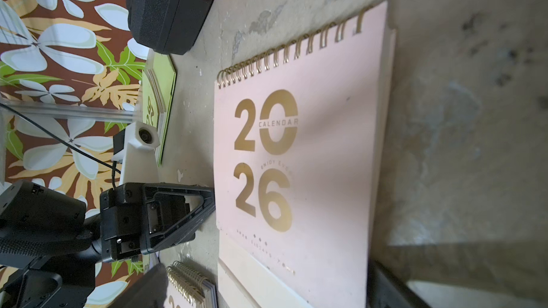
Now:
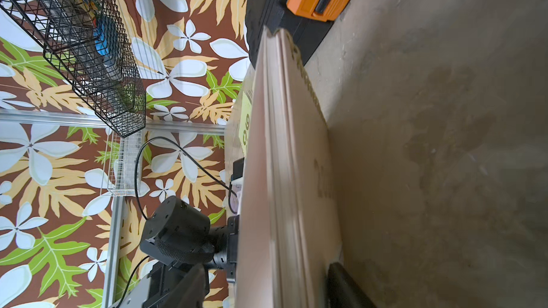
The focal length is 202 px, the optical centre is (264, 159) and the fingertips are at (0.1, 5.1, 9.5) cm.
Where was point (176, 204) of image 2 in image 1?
[21, 189]
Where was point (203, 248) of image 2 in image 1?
[77, 237]
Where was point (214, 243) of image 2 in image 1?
[92, 230]
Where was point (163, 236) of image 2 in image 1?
out of view
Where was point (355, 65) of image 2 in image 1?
[229, 45]
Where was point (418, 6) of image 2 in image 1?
out of view
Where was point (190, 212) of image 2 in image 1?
[49, 197]
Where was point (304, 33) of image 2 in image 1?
[181, 5]
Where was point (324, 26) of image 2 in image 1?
[202, 2]
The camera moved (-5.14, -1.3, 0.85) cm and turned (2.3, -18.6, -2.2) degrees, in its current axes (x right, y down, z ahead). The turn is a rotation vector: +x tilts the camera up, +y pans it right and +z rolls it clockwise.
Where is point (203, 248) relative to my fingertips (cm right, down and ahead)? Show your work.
Same point in image 1: (77, 237)
Lens distortion: small
With the camera's turn undone = (77, 237) rotated by (-2.3, 18.6, 2.2) degrees = (169, 225)
Shift in x = 169 - 203 = -34 px
Pixels from centre = 169 - 264 = -95 px
Depth = (focal length * move right - pixels from centre * move ahead) / shift = (202 * (-5.14) - (-95) * 0.85) / (-34) = (-1038.28 - (-80.75)) / (-34) = -957.53 / (-34) = 28.2 cm
Right of the camera ~ -8.6 cm
Down from the camera ~ 11.6 cm
From the fingertips = (right, down, depth) - fingertips = (-8.6, 11.6, 28.2) - (0.1, 5.1, 9.5) = (-8.7, 6.5, 18.7) cm
Would closing now pinch that exact spot? no
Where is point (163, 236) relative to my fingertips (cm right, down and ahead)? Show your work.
Same point in image 1: out of view, so can't triangulate
Depth ~ 25.3 cm
Right of the camera ~ -12.8 cm
Down from the camera ~ 9.0 cm
From the fingertips = (right, down, depth) - fingertips = (-12.8, 9.0, 25.3) - (0.1, 5.1, 9.5) = (-12.9, 3.9, 15.8) cm
Would closing now pinch that exact spot? no
